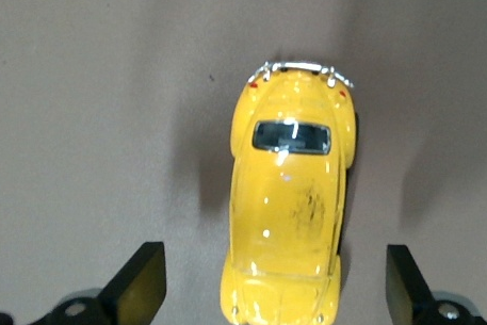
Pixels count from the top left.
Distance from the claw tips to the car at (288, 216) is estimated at 1.3 inches.
